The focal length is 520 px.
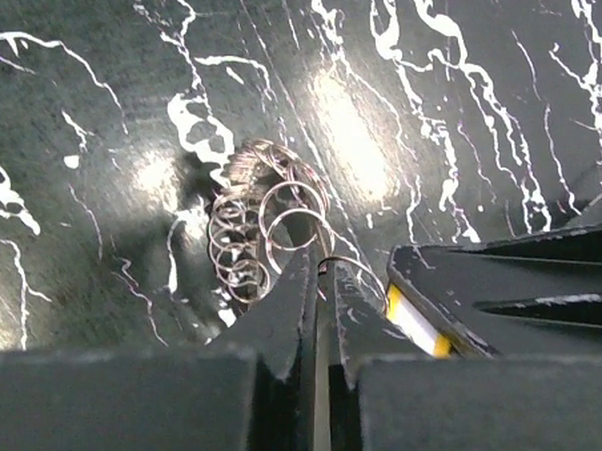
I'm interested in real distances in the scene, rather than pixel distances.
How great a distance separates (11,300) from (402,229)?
21.1 cm

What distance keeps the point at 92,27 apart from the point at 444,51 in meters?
0.207

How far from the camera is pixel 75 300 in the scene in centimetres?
25.2

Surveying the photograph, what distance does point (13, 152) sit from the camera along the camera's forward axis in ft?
0.778

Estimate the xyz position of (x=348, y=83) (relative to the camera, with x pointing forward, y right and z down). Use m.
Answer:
(0.299, 0.028, -0.084)

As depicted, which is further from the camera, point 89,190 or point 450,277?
point 89,190

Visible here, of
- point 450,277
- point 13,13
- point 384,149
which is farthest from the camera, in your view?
point 384,149

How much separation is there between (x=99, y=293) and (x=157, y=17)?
5.42 inches

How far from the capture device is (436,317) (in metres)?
0.153

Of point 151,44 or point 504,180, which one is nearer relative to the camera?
point 151,44

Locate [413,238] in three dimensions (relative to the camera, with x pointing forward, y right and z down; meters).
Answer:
(0.325, 0.071, 0.008)

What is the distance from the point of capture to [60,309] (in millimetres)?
250

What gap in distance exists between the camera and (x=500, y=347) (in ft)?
0.456

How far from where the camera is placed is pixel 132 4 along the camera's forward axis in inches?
9.87

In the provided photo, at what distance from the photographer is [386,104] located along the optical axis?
12.21 inches

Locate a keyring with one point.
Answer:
[265, 229]

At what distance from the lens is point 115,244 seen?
0.257 metres

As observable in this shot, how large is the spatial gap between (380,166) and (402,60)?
0.224 ft
